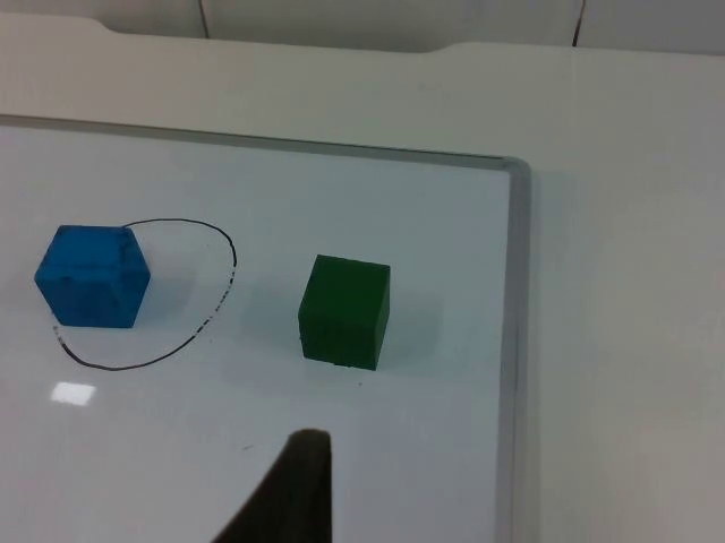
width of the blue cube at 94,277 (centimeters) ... 7.6
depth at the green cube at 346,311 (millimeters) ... 405
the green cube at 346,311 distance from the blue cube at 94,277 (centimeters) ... 15.9
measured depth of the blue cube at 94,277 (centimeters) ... 42.9
